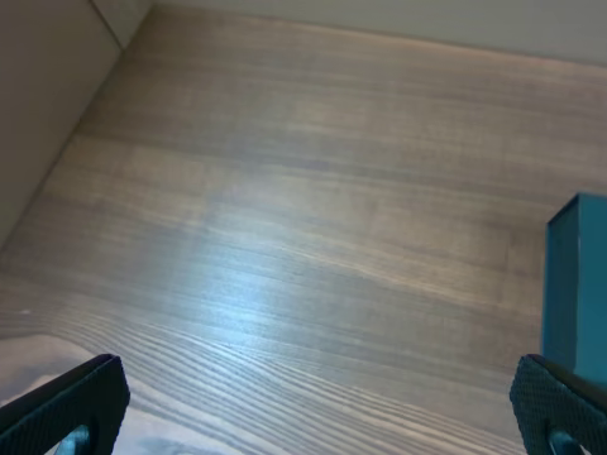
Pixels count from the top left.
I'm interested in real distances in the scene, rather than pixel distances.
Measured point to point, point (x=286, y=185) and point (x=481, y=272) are 0.263 m apart.
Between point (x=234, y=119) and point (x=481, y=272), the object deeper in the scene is point (x=234, y=119).
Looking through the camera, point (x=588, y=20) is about 0.508 m away.
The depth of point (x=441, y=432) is 0.403 m.
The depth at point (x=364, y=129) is 0.561 m.
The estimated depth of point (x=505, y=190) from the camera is 0.496 m.
